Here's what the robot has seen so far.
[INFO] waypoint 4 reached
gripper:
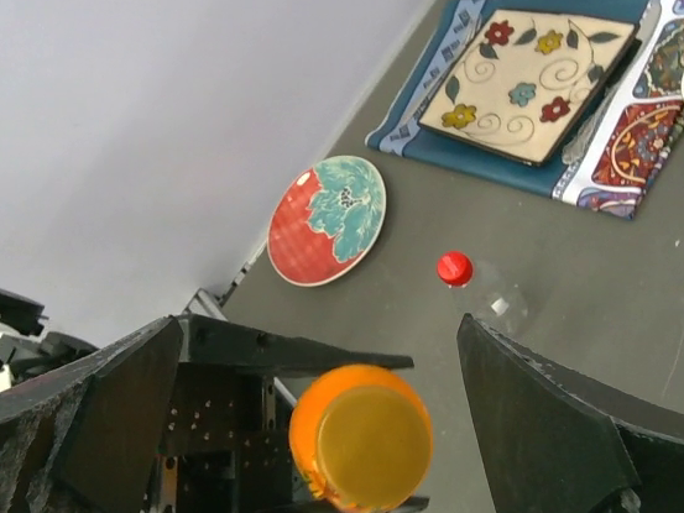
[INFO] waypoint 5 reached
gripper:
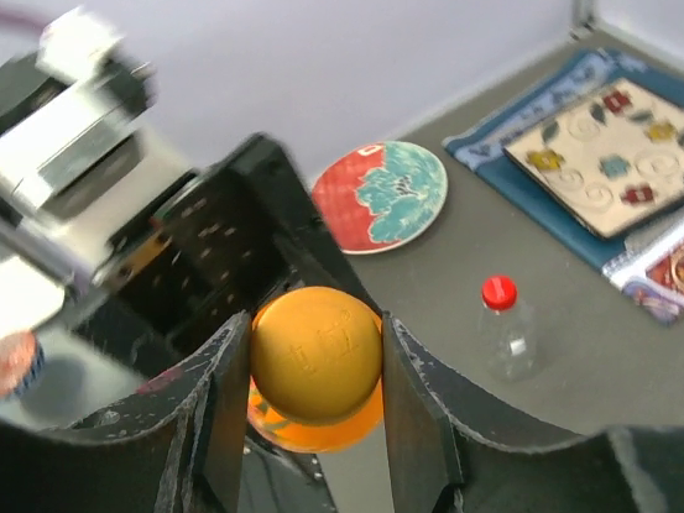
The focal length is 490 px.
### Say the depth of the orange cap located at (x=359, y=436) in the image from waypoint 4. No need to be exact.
19 centimeters

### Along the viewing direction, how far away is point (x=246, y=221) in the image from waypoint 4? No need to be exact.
87 centimeters

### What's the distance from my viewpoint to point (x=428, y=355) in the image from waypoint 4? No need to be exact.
58 centimeters

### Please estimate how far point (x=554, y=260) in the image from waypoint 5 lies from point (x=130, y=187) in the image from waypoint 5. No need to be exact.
54 centimeters

